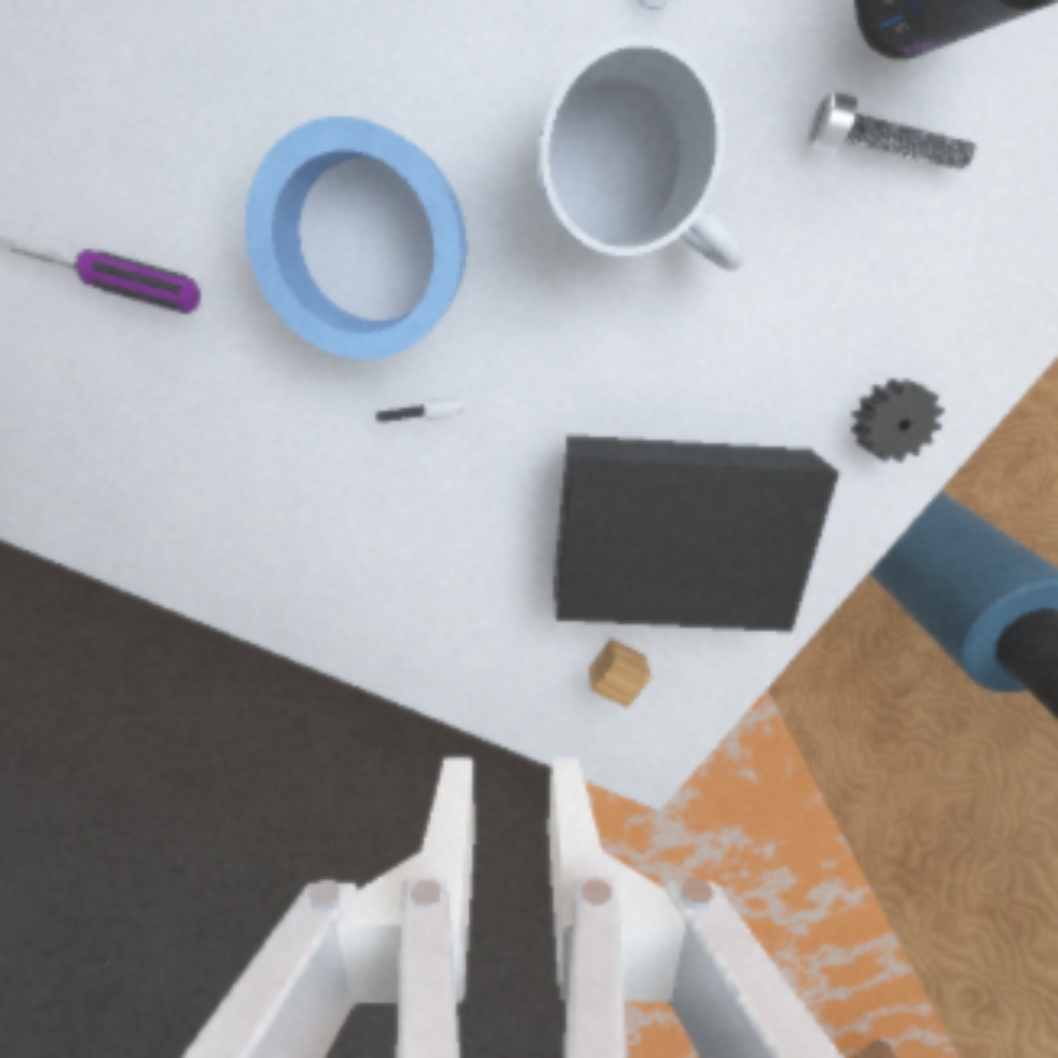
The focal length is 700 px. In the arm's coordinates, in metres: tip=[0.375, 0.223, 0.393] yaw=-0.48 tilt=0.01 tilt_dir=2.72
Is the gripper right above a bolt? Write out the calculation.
Bolt: pixel (881, 134)
Spot straight below the gripper: (516, 407)
Offset right in the image ≈ 0.174 m
Offset up in the image ≈ 0.132 m
Image right, in the arm's axes = (cos(yaw), sin(yaw)) = (cos(-0.48), sin(-0.48)) = (0.887, -0.462)
Image up, in the arm's axes = (-sin(yaw), cos(yaw)) = (0.462, 0.887)
Move = offset right · image right + offset up · image up = 0.174 · (0.887, -0.462) + 0.132 · (0.462, 0.887) = (0.215, 0.037) m
Goal = tip + move = (0.375, 0.223) + (0.215, 0.037) = (0.590, 0.260) m
Distance to move = √(0.215² + 0.037²) = 0.218 m
Lined up (within 0.02 m)? 0.218 ≥ 0.02, so no
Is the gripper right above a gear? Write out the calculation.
Gear: pixel (897, 418)
Spot straight below the gripper: (516, 407)
Offset right in the image ≈ 0.216 m
Offset up in the image ≈ 0.000 m
Image right, in the arm's axes = (cos(yaw), sin(yaw)) = (cos(-0.48), sin(-0.48)) = (0.887, -0.462)
Image up, in the arm's axes = (-sin(yaw), cos(yaw)) = (0.462, 0.887)
Move = offset right · image right + offset up · image up = 0.216 · (0.887, -0.462) + 0.000 · (0.462, 0.887) = (0.192, -0.100) m
Goal = tip + move = (0.375, 0.223) + (0.192, -0.100) = (0.567, 0.123) m
Distance to move = √(0.192² + (-0.100)²) = 0.216 m
Lined up (within 0.02 m)? 0.216 ≥ 0.02, so no
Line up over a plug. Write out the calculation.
Plug: pixel (425, 409)
Spot straight below the gripper: (516, 407)
Offset right in the image ≈ -0.052 m
Offset up in the image ≈ 0.001 m
Image right, in the arm's axes = (cos(yaw), sin(yaw)) = (cos(-0.48), sin(-0.48)) = (0.887, -0.462)
Image up, in the arm's axes = (-sin(yaw), cos(yaw)) = (0.462, 0.887)
Move = offset right · image right + offset up · image up = -0.052 · (0.887, -0.462) + 0.001 · (0.462, 0.887) = (-0.046, 0.025) m
Goal = tip + move = (0.375, 0.223) + (-0.046, 0.025) = (0.329, 0.248) m
Distance to move = √((-0.046)² + 0.025²) = 0.052 m
Lined up before the move (within 0.02 m)? 0.052 ≥ 0.02, so no
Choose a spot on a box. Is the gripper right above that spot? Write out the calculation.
Box: pixel (687, 532)
Spot straight below the gripper: (516, 407)
Offset right in the image ≈ 0.099 m
Offset up in the image ≈ -0.060 m
Image right, in the arm's axes = (cos(yaw), sin(yaw)) = (cos(-0.48), sin(-0.48)) = (0.887, -0.462)
Image up, in the arm's axes = (-sin(yaw), cos(yaw)) = (0.462, 0.887)
Move = offset right · image right + offset up · image up = 0.099 · (0.887, -0.462) + (-0.060) · (0.462, 0.887) = (0.060, -0.099) m
Goal = tip + move = (0.375, 0.223) + (0.060, -0.099) = (0.435, 0.124) m
Distance to move = √(0.060² + (-0.099)²) = 0.116 m
Lined up (within 0.02 m)? 0.116 ≥ 0.02, so no
